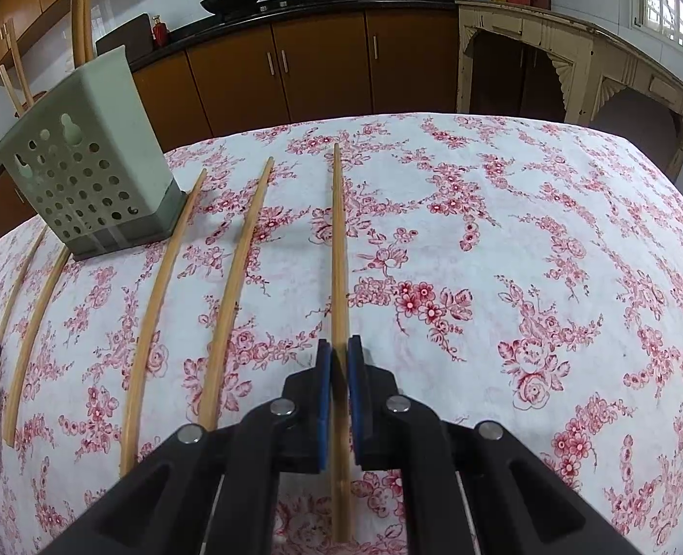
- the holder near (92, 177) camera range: 14.4 cm
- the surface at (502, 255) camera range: 15.9 cm
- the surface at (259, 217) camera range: 19.9 cm
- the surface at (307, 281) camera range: 16.1 cm
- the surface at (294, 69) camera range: 104.5 cm
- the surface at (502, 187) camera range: 20.0 cm
